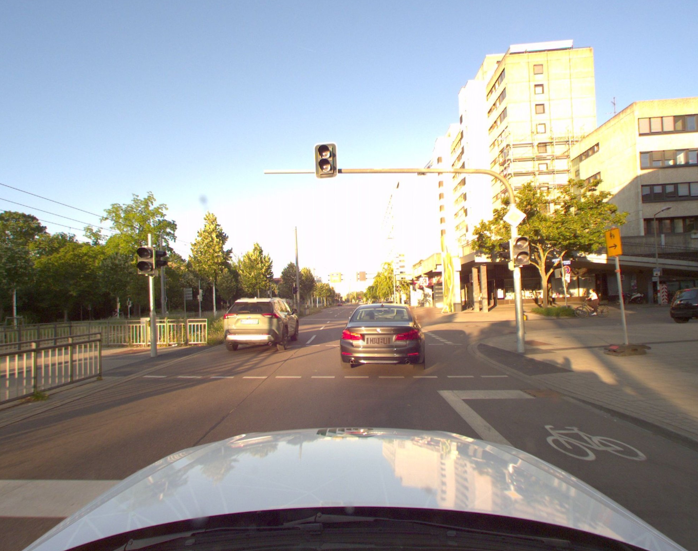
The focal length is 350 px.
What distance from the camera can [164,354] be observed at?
10043 mm

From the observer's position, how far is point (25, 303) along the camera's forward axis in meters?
48.4

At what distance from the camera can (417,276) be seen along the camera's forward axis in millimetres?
53609

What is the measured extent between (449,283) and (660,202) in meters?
23.5

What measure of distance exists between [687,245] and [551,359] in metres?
38.8

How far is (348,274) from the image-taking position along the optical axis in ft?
225

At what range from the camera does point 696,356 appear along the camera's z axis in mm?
7395

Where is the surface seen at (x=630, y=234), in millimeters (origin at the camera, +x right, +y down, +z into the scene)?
(30714, -4291, 38867)

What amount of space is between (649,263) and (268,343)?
1348 inches

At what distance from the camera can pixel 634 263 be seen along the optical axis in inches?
1181

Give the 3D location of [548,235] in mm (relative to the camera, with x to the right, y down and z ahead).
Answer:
(14792, -2854, 26276)

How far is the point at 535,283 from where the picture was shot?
1807 inches

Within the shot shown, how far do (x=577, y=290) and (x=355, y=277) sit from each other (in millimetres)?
37457

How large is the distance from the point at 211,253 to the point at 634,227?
4311 cm

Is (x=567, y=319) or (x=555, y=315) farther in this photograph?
(x=555, y=315)

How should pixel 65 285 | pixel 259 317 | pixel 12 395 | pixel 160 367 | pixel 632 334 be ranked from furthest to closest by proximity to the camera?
pixel 65 285 > pixel 632 334 > pixel 259 317 > pixel 160 367 > pixel 12 395

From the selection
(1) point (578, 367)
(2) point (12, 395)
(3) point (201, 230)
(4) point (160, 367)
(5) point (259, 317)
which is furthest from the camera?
(3) point (201, 230)

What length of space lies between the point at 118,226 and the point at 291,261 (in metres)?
38.7

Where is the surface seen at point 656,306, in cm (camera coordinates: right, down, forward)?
(2375, 241, 2728)

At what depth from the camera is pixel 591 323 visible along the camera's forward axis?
56.1 feet

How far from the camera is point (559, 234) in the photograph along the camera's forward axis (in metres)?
23.7

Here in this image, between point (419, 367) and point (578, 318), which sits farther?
point (578, 318)

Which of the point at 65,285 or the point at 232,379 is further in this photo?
the point at 65,285
